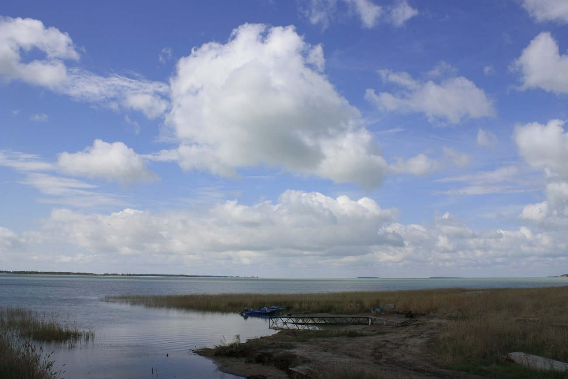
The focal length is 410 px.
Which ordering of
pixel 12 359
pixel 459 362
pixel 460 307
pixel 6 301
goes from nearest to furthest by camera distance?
pixel 12 359, pixel 459 362, pixel 460 307, pixel 6 301

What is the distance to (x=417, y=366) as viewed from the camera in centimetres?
1343

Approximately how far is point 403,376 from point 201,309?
32.6m

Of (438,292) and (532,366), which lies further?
(438,292)

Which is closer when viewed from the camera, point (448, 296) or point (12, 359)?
point (12, 359)

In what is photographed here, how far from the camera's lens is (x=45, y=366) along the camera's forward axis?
41.2 feet

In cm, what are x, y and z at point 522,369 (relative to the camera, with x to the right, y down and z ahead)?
(714, 537, 1213)

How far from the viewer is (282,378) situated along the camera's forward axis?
13094 mm

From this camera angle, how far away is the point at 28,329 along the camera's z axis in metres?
22.4

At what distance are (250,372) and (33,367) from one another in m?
6.88

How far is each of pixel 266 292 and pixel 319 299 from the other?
127ft

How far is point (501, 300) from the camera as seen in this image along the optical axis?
2947cm

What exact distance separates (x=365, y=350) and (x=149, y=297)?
42047 mm

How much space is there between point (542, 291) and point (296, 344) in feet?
116

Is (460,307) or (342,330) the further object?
(460,307)

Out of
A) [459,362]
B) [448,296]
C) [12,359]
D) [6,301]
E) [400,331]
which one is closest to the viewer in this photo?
[12,359]

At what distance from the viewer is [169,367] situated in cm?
1606

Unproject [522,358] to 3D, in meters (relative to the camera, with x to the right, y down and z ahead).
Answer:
(7.49, 5.31, 12.74)

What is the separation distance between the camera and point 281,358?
1516cm

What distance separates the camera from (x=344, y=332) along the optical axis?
2044 centimetres

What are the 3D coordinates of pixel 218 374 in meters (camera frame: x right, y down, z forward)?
(-2.39, 6.70, 14.73)

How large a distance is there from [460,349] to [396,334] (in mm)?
6003

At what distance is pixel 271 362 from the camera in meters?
15.3
